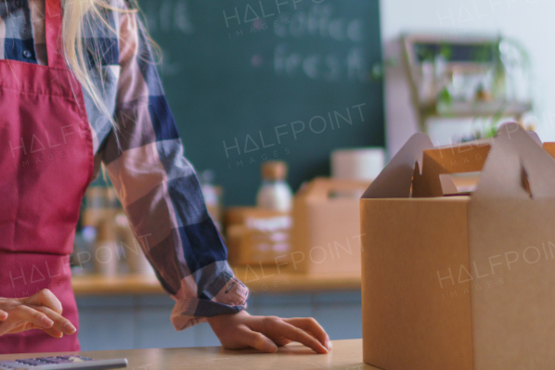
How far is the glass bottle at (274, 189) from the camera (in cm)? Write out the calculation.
Edge pixels: (274, 160), (275, 210)
Real size ≈ 14.7 cm
Apparent size = √((275 - 274)² + (210 - 160)²) = 50 px
Focal length ≈ 880 px
Distance = focal length · real size / apparent size = 880 · 14.7 / 50 = 258.7 cm
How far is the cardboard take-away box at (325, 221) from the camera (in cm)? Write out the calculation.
Edge pixels: (330, 177), (330, 276)
Real size ≈ 25.8 cm
Apparent size = 276 - 177 = 99 px
Distance = focal length · real size / apparent size = 880 · 25.8 / 99 = 229.3 cm
